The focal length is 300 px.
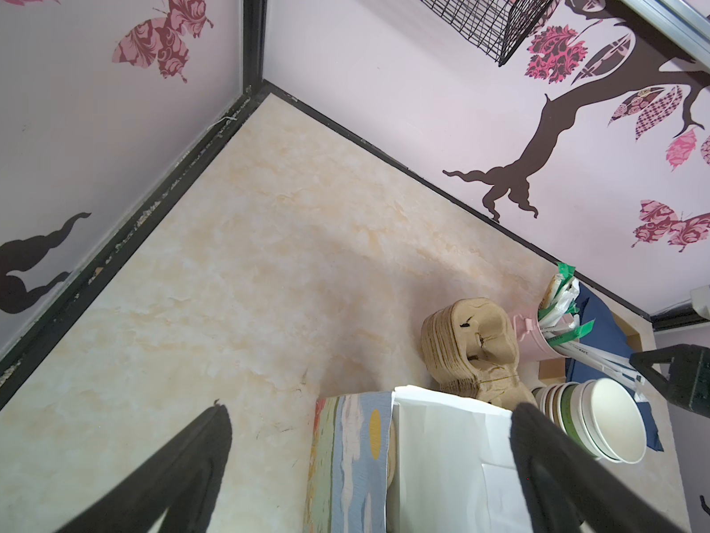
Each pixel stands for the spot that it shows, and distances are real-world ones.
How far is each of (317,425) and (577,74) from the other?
0.64 meters

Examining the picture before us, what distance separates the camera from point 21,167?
31.1cm

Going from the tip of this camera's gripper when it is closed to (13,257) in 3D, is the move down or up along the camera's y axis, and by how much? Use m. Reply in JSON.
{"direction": "up", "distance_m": 0.057}

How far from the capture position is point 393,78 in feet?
1.83

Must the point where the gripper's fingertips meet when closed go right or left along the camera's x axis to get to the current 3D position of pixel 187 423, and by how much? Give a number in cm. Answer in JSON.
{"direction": "left", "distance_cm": 21.1}

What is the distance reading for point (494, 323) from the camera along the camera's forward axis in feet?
1.49

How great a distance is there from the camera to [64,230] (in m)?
0.40

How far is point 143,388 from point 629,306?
1.12 meters

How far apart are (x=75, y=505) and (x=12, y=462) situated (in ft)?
0.25

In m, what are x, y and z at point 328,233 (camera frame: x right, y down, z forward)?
(-0.047, -0.058, 0.548)

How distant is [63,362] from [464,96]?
70.5 centimetres

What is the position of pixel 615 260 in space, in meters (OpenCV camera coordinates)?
(0.667, -0.015, 0.733)

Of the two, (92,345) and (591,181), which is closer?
(92,345)

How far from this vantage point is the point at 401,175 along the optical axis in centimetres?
66.4

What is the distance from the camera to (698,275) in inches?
27.19

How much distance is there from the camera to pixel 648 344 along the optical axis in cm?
74.2

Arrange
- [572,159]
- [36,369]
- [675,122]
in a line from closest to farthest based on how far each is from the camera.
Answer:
[36,369], [675,122], [572,159]

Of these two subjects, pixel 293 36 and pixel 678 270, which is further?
pixel 678 270

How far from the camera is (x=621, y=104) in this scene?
47.4 cm

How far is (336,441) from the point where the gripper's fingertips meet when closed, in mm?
256

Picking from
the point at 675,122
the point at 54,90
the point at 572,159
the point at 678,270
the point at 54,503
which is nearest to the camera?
the point at 54,90

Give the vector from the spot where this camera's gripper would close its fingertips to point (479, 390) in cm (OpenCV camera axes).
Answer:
(16.0, 10.4, 29.3)

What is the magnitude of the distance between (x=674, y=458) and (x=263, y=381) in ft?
2.85

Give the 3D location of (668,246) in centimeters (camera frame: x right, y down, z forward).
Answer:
(72.5, -4.3, 65.8)

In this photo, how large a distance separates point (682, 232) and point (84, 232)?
111.3cm

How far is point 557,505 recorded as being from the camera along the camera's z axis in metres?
0.08

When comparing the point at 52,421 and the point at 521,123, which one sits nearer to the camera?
the point at 52,421
